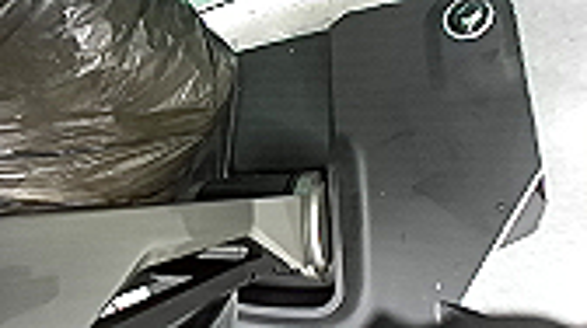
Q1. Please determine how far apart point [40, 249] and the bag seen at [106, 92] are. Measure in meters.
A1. distance from point [40, 249] to the bag seen at [106, 92] is roughly 0.139 m

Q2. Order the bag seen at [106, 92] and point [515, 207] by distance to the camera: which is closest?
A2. Of the bag seen at [106, 92] and point [515, 207], the lower depth value goes to the bag seen at [106, 92].

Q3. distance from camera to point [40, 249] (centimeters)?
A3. The depth of point [40, 249] is 12.9 cm.

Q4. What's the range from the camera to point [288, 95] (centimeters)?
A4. Looking through the camera, point [288, 95] is about 51.1 cm away.

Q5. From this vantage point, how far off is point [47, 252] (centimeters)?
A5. Point [47, 252] appears at a camera distance of 13.2 cm.

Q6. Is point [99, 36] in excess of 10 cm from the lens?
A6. Yes.

